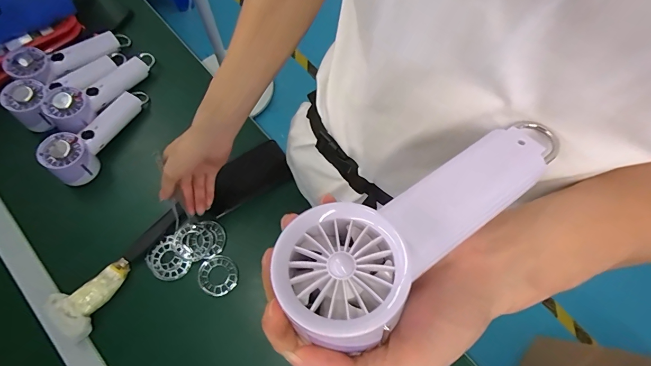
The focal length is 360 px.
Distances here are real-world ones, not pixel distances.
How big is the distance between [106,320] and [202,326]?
13.5 centimetres

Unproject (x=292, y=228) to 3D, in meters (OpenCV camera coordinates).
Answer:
(-0.016, 0.022, 0.175)

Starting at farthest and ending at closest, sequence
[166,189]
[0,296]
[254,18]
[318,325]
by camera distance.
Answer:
[0,296]
[166,189]
[254,18]
[318,325]

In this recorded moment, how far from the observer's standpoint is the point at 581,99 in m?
0.201

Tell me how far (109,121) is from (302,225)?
0.576 meters

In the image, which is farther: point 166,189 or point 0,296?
point 0,296

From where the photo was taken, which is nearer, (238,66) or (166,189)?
(238,66)

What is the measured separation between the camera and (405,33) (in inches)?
8.48

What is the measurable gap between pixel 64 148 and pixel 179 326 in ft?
1.060

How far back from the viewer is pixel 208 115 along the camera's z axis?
43.8cm

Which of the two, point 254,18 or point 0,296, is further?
point 0,296

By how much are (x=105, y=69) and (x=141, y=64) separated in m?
0.060

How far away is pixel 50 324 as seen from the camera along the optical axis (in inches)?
19.63

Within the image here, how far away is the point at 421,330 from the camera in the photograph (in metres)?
0.171

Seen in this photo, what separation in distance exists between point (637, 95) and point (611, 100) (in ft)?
0.038

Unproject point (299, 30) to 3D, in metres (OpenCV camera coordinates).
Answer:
(-0.030, -0.175, 0.418)

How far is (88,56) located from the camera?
670 millimetres

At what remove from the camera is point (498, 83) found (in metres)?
0.218

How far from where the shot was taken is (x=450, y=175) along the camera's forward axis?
8.24 inches

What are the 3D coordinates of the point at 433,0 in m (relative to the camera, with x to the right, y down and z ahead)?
(0.058, -0.098, 0.195)

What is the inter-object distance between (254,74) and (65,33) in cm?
49.6

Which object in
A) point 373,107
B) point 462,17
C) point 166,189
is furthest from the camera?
point 166,189

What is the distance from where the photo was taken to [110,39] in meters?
0.692
